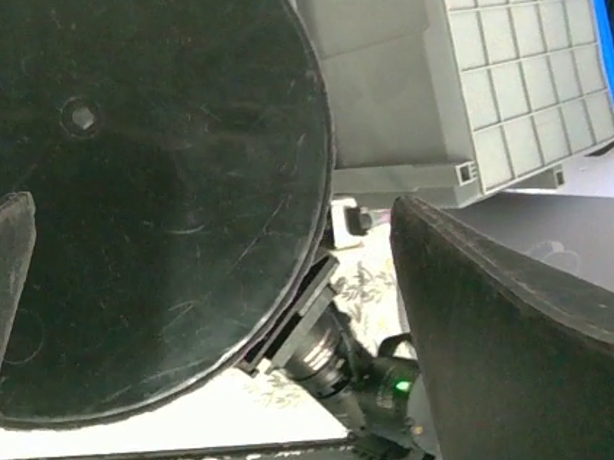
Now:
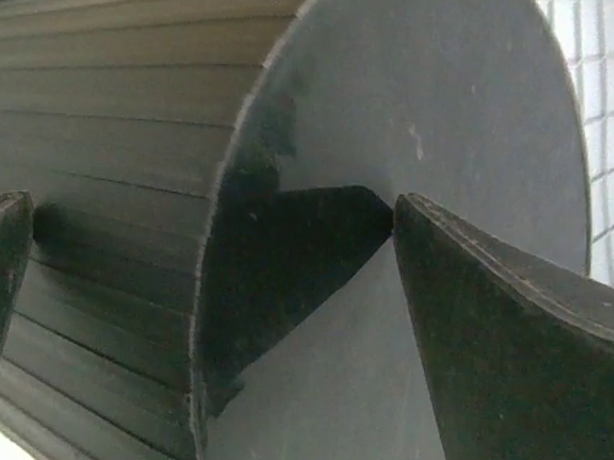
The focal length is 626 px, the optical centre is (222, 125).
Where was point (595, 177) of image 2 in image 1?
[559, 46]
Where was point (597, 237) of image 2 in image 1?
[568, 97]
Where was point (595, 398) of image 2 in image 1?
on the gripper
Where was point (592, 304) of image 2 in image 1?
on the gripper
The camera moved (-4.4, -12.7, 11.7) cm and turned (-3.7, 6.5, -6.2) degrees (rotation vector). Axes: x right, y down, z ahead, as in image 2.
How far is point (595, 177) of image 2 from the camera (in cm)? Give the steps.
Same point in image 1: (559, 46)
Lens distortion: small
Corrected for the turn = (559, 46) rotated by (3.7, -6.5, 6.2) degrees = (483, 42)
Shift in y = 42 − 177 = -135 px
Pixels from centre = 42 − 125 = -83 px
Depth = (focal length × move down − pixels from centre × move ahead) / shift = (626 × (-12.7) − (-83) × 11.7) / (-135) = (-7950.2 − (-971.1)) / (-135) = -6979.1 / (-135) = 51.7 cm
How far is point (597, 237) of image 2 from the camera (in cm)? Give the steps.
Same point in image 1: (568, 97)
Lens distortion: small
Corrected for the turn = (568, 97) rotated by (3.7, -6.5, 6.2) degrees = (484, 91)
Shift in y = 91 − 237 = -146 px
Pixels from centre = 91 − 125 = -34 px
Depth = (focal length × move down − pixels from centre × move ahead) / shift = (626 × (-12.7) − (-34) × 11.7) / (-146) = (-7950.2 − (-397.8)) / (-146) = -7552.4 / (-146) = 51.7 cm
